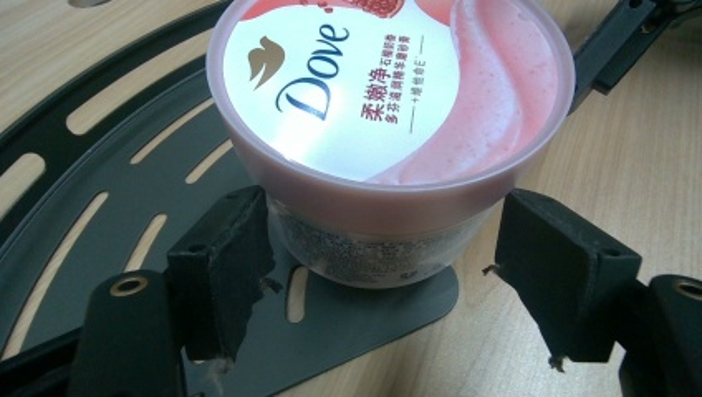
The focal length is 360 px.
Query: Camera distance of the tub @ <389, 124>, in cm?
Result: About 7.4 centimeters from the camera.
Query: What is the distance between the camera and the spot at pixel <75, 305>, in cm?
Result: About 16.1 centimeters.
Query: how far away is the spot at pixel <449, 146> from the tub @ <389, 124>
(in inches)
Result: The distance is about 0.5 inches.
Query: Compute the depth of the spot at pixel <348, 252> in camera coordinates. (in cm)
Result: 9.1 centimeters or so.
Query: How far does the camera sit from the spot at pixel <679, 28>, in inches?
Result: Maybe 9.8 inches.
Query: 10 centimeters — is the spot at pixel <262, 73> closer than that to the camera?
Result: yes
